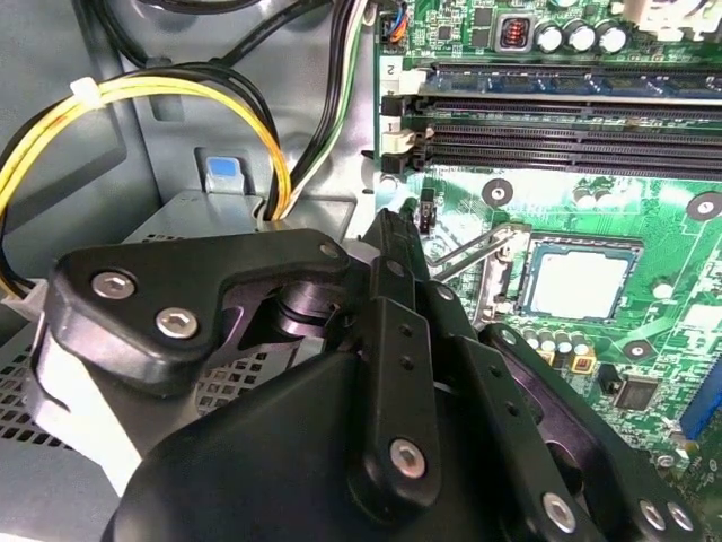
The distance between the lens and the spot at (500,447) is 2.9 inches.
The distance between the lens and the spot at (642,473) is 3.5 inches.
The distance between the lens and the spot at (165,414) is 2.6 inches.
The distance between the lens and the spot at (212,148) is 7.9 inches.
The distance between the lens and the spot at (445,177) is 7.0 inches.
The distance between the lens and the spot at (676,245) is 6.9 inches.
